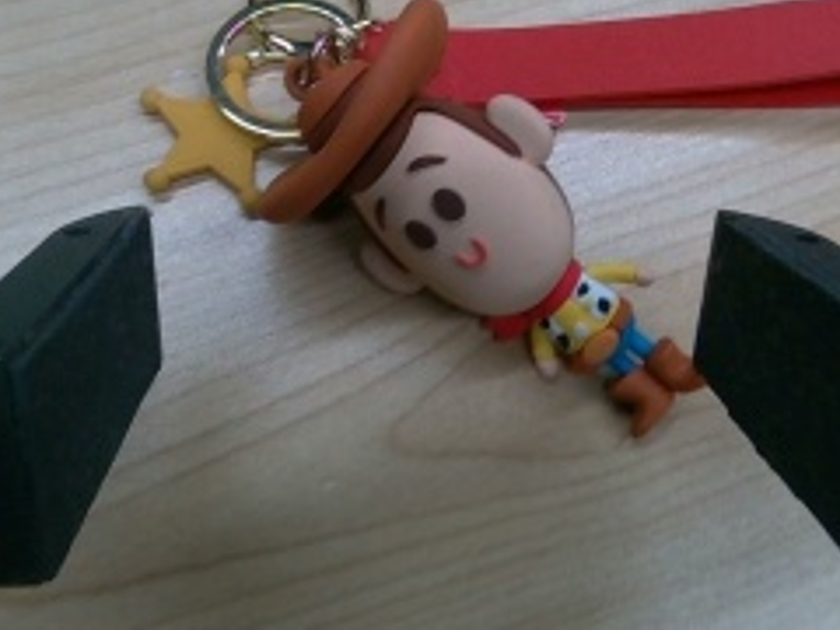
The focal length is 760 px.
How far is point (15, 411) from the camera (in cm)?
6.3
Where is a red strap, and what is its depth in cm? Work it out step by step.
Pixel: (824, 50)
Edges: (684, 15), (684, 106)
Size in pixels = 106 − 15 = 91 px
Actual size ≈ 1.7 cm
Distance = focal length × actual size ÷ size in pixels = 760 × 1.7 ÷ 91 = 14.2 cm
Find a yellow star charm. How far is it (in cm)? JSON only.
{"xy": [215, 148], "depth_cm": 13.1}
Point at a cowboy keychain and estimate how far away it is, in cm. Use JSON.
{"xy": [421, 131], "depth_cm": 11.2}
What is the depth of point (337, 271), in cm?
12.6
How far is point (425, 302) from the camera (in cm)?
12.4
